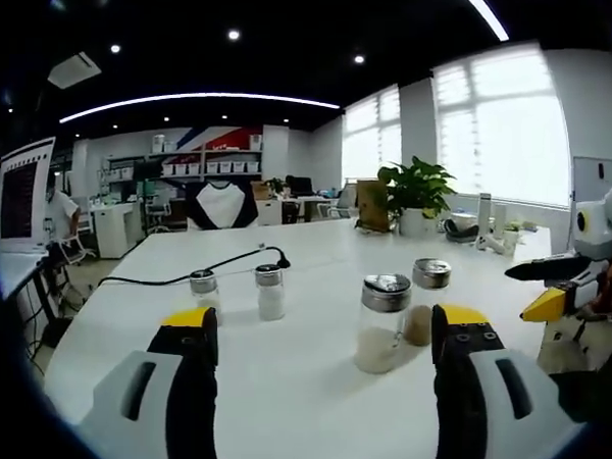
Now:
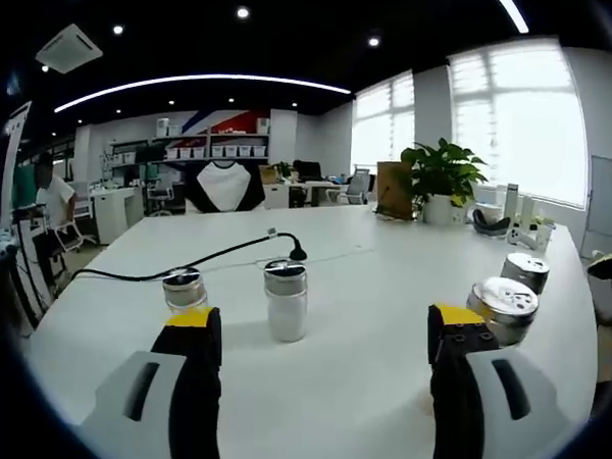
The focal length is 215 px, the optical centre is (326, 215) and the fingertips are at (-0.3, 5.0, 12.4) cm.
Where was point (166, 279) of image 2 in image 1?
[193, 277]
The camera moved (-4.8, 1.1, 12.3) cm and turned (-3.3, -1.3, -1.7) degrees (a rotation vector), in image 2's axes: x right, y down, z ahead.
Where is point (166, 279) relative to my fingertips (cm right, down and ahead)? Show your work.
Match in image 1: (193, 277)
Lens distortion: noticeable, but triangulation still works here
Without the rotation = (193, 277) rotated by (3.3, 1.3, 1.7) degrees = (200, 259)
Parallax in x = 200 − 166 = 34 px
Pixels from centre = 200 − 326 = -126 px
Depth = (focal length × move right − pixels from centre × move ahead) / parallax = (215 × (-4.8) − (-126) × 12.3) / 34 = (-1032 − (-1549.8)) / 34 = 517.8 / 34 = 15.2 cm
Right of the camera ≈ -14.8 cm
Down from the camera ≈ 6.1 cm
From the fingertips = (right, down, depth) − fingertips = (-14.8, 6.1, 15.2) − (-0.3, 5.0, 12.4) = (-14.5, 1.1, 2.8) cm
Would the fingertips close on that exact spot? no
